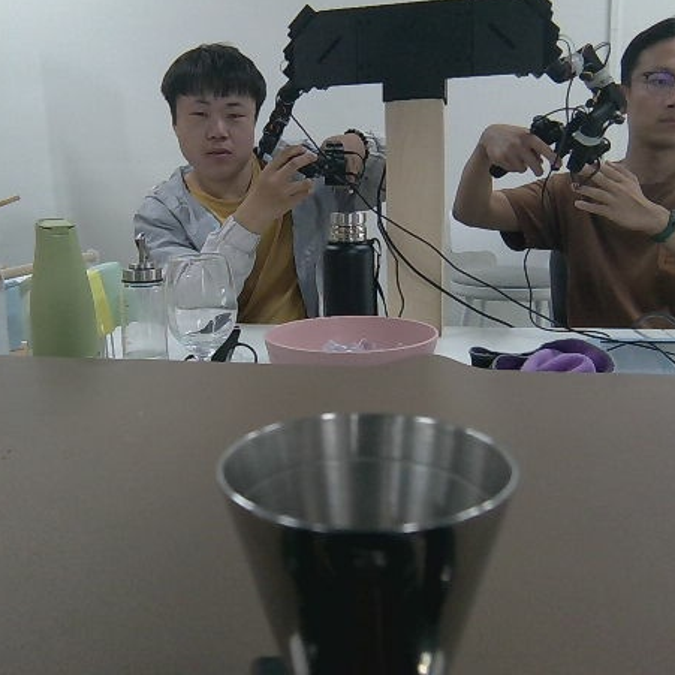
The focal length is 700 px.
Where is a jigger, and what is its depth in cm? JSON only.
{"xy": [367, 514], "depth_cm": 13.1}
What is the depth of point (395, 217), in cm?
116.8
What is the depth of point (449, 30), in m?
1.095
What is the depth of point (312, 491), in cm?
13.1
